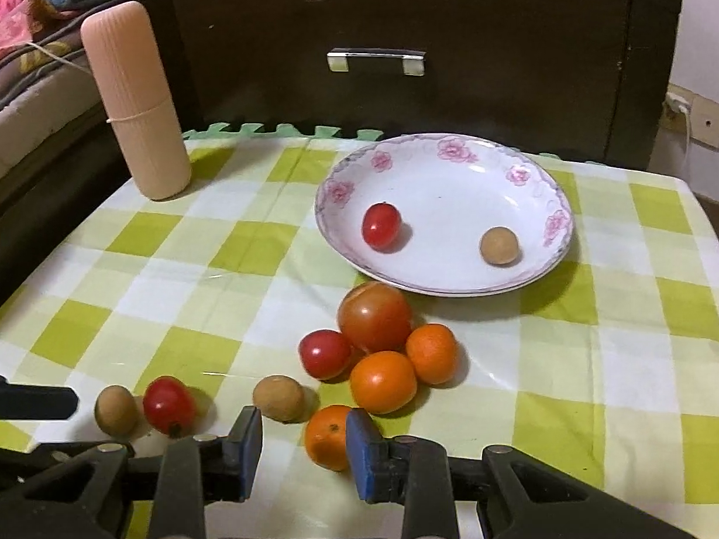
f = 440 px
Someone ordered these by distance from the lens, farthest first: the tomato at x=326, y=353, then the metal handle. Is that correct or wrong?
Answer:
Wrong.
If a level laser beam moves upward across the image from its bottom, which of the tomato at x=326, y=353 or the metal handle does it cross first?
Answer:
The tomato.
